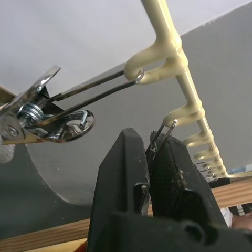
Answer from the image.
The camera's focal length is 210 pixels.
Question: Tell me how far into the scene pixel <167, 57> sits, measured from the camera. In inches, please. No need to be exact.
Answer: 4 in

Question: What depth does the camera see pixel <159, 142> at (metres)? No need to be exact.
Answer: 0.09 m

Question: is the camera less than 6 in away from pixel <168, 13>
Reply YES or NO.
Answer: YES

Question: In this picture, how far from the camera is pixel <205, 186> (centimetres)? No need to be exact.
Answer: 7 cm

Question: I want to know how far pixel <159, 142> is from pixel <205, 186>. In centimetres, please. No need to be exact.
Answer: 3 cm

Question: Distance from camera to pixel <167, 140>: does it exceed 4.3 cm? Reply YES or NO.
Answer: YES

